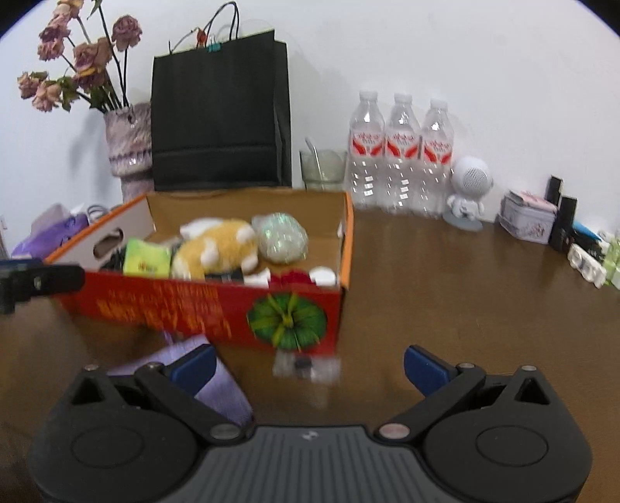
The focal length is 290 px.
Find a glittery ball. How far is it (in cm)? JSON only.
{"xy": [281, 236], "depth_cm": 32.2}
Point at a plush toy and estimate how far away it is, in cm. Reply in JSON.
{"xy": [217, 248], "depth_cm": 27.4}
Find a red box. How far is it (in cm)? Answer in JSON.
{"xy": [202, 306], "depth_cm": 20.6}
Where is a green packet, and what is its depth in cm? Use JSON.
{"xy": [145, 263], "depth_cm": 24.5}
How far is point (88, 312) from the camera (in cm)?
24.4
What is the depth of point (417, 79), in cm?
41.0
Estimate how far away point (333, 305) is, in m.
0.190
